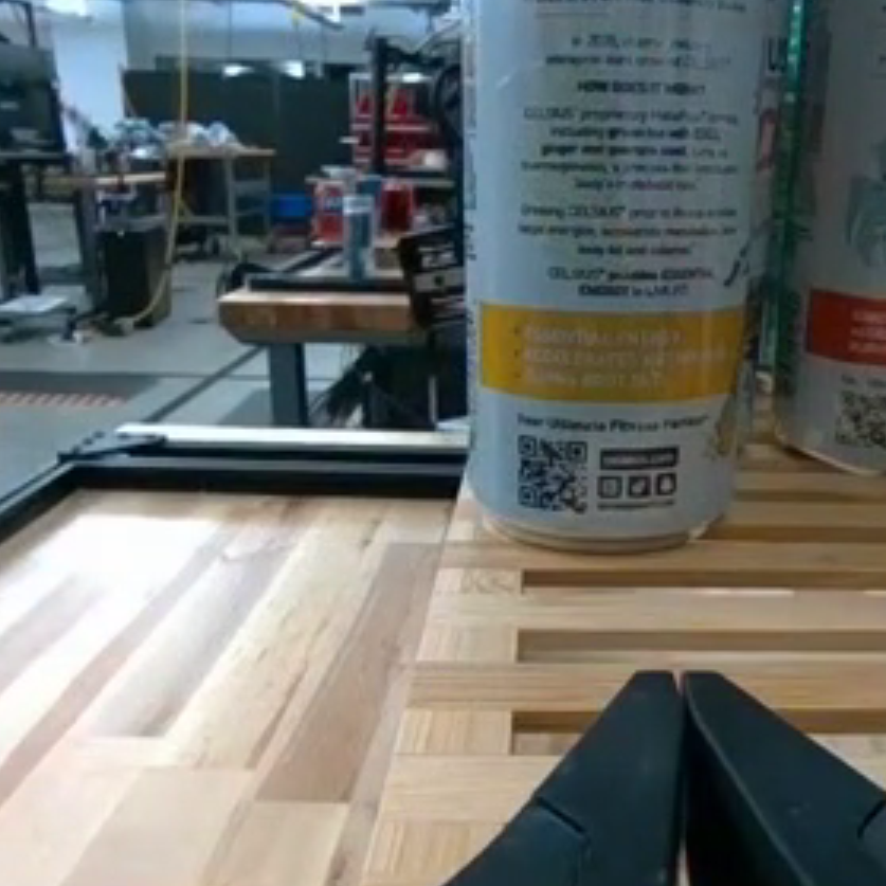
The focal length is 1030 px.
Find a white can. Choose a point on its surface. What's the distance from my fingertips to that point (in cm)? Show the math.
Where the fingertips would meet: pixel (686, 722), depth ≈ 11.0 cm
White can: pixel (617, 87), depth ≈ 17.7 cm
Forward = object depth − fingertip depth = 17.7 − 11.0 = 6.7 cm
Right of the fingertips ≈ -0.6 cm
Down from the fingertips ≈ -9.7 cm
Distance = √(forward² + right² + down²) = √(6.7² + (-0.6)² + (-9.7)²) = 11.8 cm
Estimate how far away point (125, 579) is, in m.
0.610
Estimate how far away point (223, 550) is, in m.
0.654
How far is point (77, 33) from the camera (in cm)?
509.6
